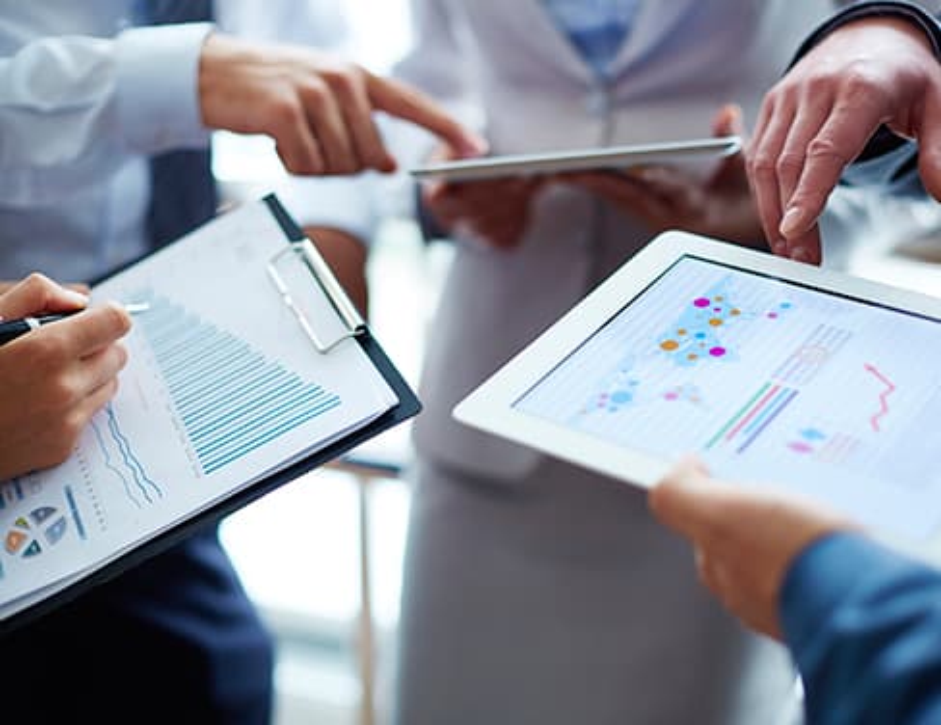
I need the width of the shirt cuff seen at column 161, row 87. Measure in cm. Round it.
6 centimetres.
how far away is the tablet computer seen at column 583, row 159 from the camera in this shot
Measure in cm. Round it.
107 centimetres.
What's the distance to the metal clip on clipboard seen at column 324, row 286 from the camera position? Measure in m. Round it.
1.04 metres.
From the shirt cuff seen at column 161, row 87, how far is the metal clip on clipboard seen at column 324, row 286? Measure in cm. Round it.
25 centimetres.
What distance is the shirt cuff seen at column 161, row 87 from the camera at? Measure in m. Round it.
1.17 metres.
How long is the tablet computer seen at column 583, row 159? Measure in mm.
225 millimetres.
